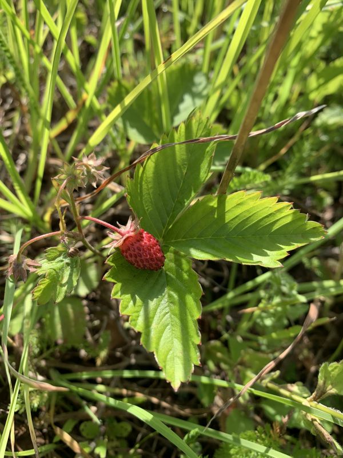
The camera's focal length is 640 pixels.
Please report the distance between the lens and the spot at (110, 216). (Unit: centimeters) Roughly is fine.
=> About 24cm from the camera.
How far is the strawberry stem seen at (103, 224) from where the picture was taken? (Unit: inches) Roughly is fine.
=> Maybe 6in.
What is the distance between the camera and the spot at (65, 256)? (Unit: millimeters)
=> Depth: 163mm.
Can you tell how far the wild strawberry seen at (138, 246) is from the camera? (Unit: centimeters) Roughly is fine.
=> The depth is 16cm.
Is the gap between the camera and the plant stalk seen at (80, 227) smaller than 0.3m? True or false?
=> true
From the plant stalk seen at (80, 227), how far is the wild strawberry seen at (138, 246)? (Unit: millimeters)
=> I'd say 17mm.
